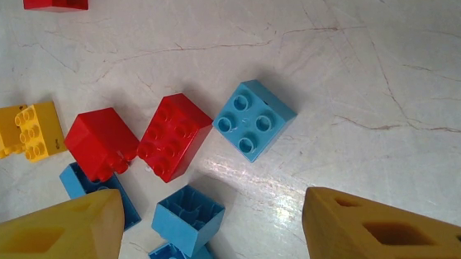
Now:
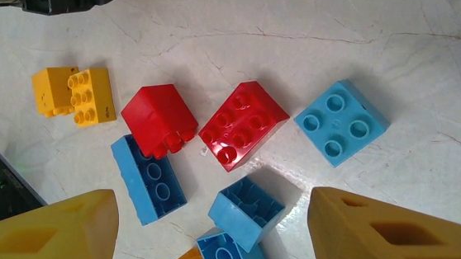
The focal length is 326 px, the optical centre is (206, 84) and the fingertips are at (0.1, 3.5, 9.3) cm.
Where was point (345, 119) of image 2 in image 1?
[252, 116]
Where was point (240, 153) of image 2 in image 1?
[173, 162]
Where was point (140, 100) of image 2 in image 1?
[78, 126]
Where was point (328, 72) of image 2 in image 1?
[239, 76]
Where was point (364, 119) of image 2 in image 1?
[267, 113]
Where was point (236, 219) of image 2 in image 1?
[176, 227]
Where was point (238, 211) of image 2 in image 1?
[176, 219]
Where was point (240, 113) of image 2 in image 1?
[166, 125]
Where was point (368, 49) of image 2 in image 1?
[268, 49]
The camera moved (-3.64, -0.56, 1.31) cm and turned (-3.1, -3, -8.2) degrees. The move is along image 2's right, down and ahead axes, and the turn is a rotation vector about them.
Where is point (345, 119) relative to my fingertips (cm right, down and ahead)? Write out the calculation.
In image 1: (252, 116)
Lens distortion: small
With the camera's turn undone = (252, 116) rotated by (3.1, 3, 8.2) degrees = (265, 106)
Parallax in x = 265 − 345 = -80 px
Pixels from centre = 265 − 206 = 59 px
Depth = (focal length × move right − pixels from centre × move ahead) ÷ parallax = (326 × (-3.64) − 59 × 1.31) ÷ (-80) = (-1186.64 − 77.29) ÷ (-80) = -1263.93 ÷ (-80) = 15.8 cm
Right of the camera = (x − centre x) × depth ÷ focal length = (345 − 206) × 15.8 ÷ 326 = 6.7 cm
Down from the camera = (y − centre y) × depth ÷ focal length = (119 − 84) × 15.8 ÷ 326 = 1.7 cm
From the fingertips = (right, down, depth) − fingertips = (6.7, 1.7, 15.8) − (0.1, 3.5, 9.3) = (6.6, -1.8, 6.5) cm
Between the fingers? no
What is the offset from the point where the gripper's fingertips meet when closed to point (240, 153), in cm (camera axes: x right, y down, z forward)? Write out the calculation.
In image 1: (173, 162)
Lens distortion: small
With the camera's turn undone = (173, 162) rotated by (3.1, 3, 8.2) degrees = (181, 139)
Parallax in x = 181 − 240 = -59 px
Pixels from centre = 181 − 206 = -25 px
Depth = (focal length × move right − pixels from centre × move ahead) ÷ parallax = (326 × (-3.64) − (-25) × 1.31) ÷ (-59) = (-1186.64 − (-32.75)) ÷ (-59) = -1153.89 ÷ (-59) = 19.6 cm
Right of the camera = (x − centre x) × depth ÷ focal length = (240 − 206) × 19.6 ÷ 326 = 2.0 cm
Down from the camera = (y − centre y) × depth ÷ focal length = (153 − 84) × 19.6 ÷ 326 = 4.1 cm
From the fingertips = (right, down, depth) − fingertips = (2.0, 4.1, 19.6) − (0.1, 3.5, 9.3) = (1.9, 0.6, 10.3) cm
Between the fingers? no
